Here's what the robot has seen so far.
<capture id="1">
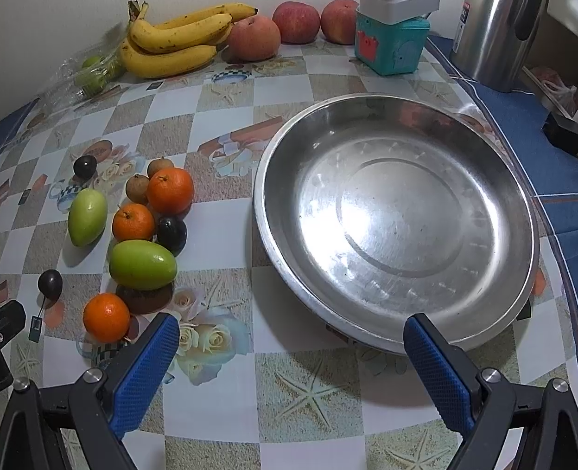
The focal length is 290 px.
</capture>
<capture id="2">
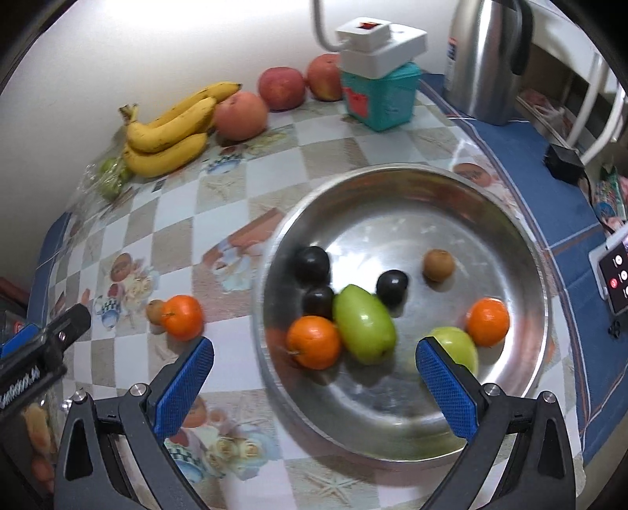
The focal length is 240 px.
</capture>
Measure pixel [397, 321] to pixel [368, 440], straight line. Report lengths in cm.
Roughly 9.0 cm
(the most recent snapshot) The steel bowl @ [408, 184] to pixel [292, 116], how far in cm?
Roughly 20.9 cm
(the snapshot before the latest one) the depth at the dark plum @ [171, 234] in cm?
Roughly 19.9 cm
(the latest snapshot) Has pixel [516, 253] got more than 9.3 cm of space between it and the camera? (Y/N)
Y
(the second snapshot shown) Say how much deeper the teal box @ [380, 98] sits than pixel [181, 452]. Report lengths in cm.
Roughly 5.7 cm
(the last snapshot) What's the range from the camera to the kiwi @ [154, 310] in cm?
Roughly 18.6 cm
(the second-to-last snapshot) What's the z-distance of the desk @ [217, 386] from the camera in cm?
Roughly 16.3 cm
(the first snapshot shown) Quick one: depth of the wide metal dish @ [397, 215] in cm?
Roughly 21.8 cm
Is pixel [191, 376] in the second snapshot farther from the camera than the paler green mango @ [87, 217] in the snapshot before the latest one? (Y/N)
N
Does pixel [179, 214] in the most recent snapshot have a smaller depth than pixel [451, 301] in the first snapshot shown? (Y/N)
N
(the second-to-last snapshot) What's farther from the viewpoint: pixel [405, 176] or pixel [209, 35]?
Pixel [209, 35]
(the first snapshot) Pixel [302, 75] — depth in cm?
Roughly 31.4 cm
